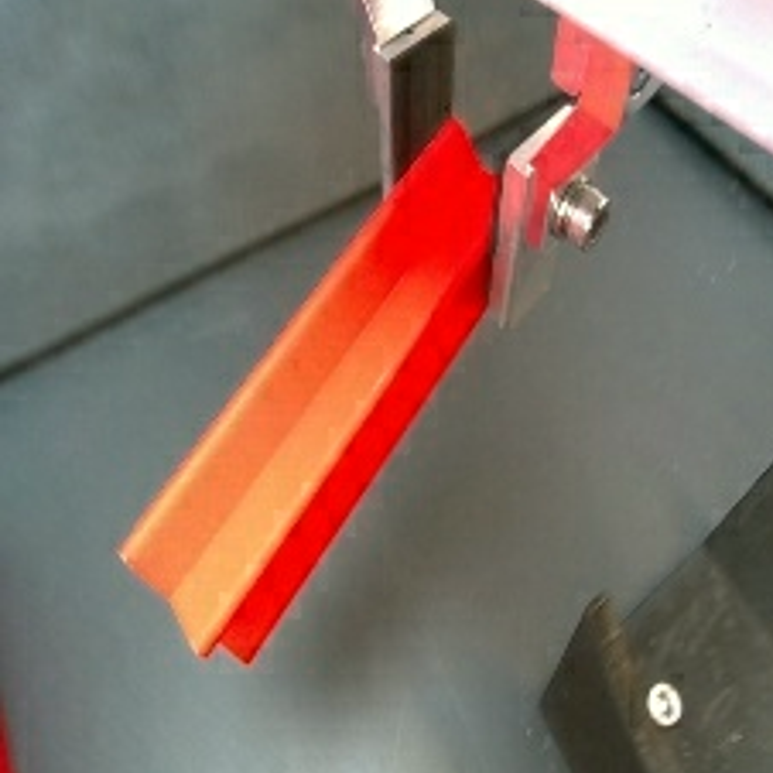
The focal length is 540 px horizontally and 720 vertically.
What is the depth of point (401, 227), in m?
0.136
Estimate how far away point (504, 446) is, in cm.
22.9
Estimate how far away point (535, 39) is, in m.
0.327
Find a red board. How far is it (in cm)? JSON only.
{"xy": [258, 504], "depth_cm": 11.9}
